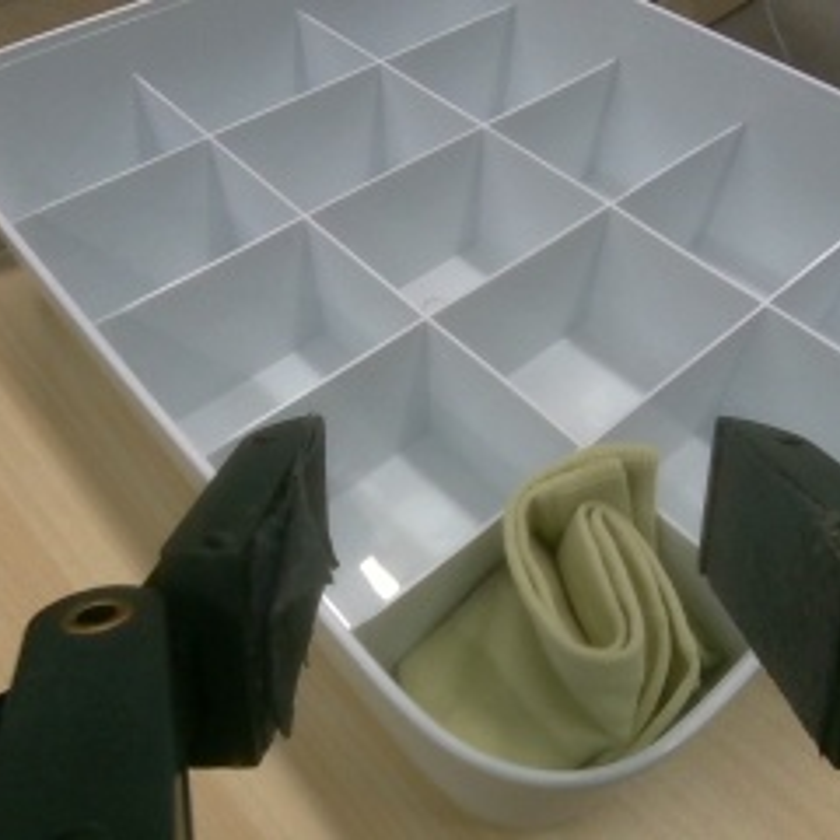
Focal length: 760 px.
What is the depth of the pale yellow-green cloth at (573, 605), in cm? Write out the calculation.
True size ≈ 4.6 cm
Edge pixels: (509, 560), (693, 688)
Size in pixels = √((693 − 509)² + (688 − 560)²) = 224 px
Distance = focal length × true size / size in pixels = 760 × 4.6 / 224 = 15.6 cm
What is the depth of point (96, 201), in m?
0.260
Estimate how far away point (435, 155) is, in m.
0.271
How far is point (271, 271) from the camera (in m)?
0.251
